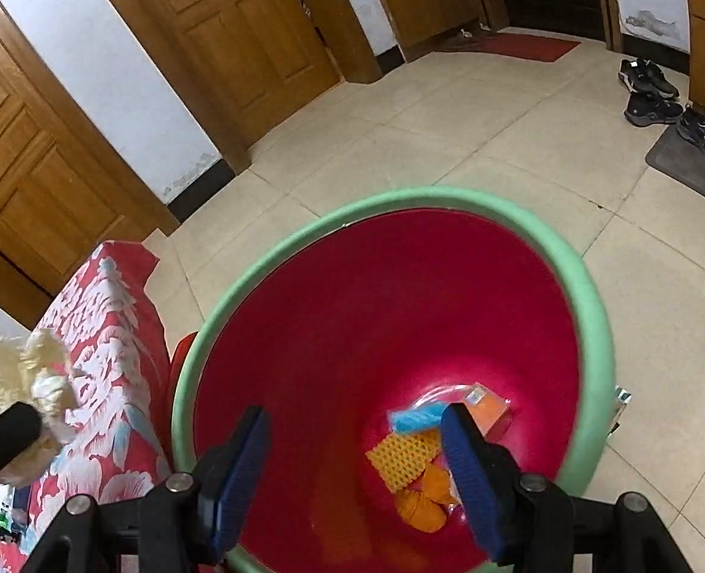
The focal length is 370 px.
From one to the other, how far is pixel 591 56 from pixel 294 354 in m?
2.02

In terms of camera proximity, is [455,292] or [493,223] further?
[455,292]

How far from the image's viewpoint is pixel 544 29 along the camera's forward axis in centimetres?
166.8

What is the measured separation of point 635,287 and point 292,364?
2.421ft

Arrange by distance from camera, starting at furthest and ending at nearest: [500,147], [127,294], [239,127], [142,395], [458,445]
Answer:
[239,127]
[500,147]
[127,294]
[142,395]
[458,445]

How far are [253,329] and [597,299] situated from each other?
222 millimetres

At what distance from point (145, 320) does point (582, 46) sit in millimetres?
2258

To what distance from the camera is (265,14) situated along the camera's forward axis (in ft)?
5.11

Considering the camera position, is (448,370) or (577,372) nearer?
(577,372)

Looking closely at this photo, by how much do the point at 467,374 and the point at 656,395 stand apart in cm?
46.8

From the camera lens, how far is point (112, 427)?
0.590ft

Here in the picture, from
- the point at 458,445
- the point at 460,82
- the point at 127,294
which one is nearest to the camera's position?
the point at 458,445

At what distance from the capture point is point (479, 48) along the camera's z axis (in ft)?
5.56

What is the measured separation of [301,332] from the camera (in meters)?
0.29

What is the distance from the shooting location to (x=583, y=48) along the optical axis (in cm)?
138.3

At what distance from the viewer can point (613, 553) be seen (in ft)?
0.15

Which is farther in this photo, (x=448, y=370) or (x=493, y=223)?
(x=448, y=370)

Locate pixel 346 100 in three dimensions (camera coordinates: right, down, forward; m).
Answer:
(-0.032, -0.987, 1.777)

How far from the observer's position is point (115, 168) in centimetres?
133.5

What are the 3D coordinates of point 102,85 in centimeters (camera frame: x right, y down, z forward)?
(-103.7, -87.3, 111.3)

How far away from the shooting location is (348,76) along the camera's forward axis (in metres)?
1.94

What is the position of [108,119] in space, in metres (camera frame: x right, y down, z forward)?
(-1.034, -0.740, 1.209)

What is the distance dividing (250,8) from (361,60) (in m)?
0.68
